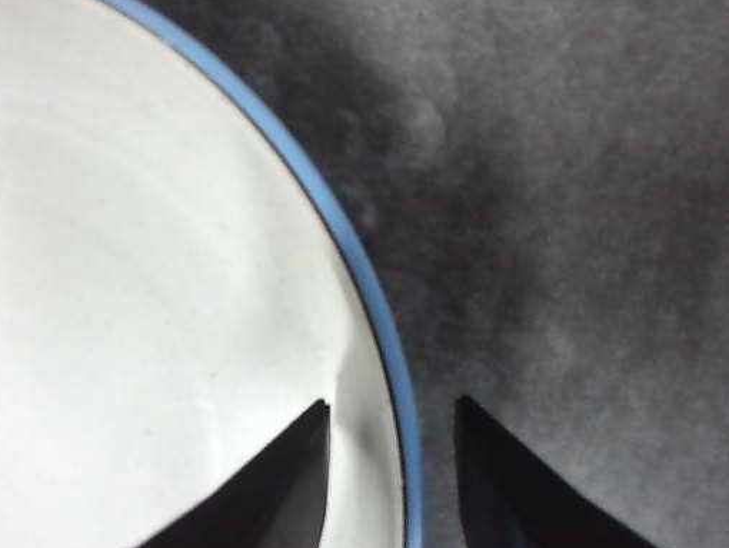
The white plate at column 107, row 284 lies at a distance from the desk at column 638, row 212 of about 11.0 cm.
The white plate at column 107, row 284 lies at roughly 14.2 cm from the camera.
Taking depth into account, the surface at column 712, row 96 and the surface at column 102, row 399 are 13.9 cm apart.
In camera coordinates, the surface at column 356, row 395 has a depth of 12.1 cm.
